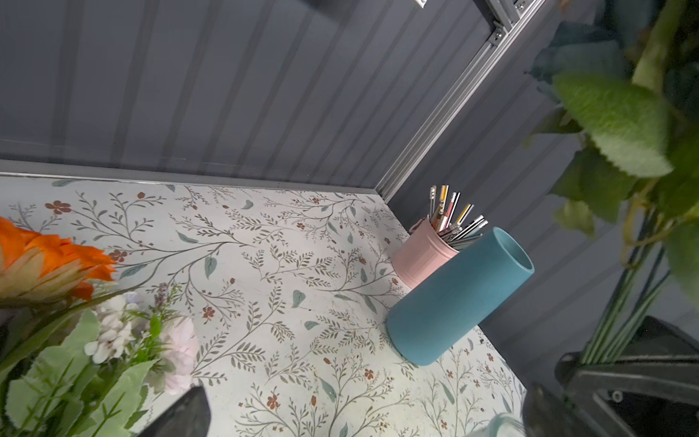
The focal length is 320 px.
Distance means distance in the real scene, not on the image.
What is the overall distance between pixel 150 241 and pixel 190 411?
337mm

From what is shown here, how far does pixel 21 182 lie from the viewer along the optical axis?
1.104ft

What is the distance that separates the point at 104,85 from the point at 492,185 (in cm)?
67.4

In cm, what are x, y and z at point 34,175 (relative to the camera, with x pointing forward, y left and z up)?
(34.9, 33.1, 4.3)

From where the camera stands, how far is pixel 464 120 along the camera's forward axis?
726 millimetres

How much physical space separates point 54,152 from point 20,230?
0.288 m

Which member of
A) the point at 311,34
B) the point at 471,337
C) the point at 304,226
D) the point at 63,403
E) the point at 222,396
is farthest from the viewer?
the point at 471,337

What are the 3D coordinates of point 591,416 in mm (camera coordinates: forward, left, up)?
(160, -128, -98)

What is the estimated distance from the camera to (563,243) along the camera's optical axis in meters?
0.598

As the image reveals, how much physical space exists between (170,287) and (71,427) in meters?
0.159

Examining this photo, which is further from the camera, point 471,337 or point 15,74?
point 471,337

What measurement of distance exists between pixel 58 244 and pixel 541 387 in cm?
23.2

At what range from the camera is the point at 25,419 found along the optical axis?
0.188m

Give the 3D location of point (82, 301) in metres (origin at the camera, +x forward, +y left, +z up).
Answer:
(0.211, 0.171, -0.050)

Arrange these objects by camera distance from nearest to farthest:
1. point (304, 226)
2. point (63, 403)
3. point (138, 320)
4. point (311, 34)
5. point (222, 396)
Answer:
point (63, 403), point (138, 320), point (222, 396), point (311, 34), point (304, 226)

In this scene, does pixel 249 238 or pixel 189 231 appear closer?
pixel 189 231

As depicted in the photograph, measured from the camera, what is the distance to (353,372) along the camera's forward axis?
1.317 ft

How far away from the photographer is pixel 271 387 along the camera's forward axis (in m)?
0.333

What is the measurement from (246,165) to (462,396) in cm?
49.6

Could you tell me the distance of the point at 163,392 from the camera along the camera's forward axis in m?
0.280

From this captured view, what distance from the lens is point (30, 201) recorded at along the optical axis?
12.92 inches

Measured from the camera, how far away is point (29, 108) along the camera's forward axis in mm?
342

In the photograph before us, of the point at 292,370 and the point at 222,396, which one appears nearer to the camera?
the point at 222,396
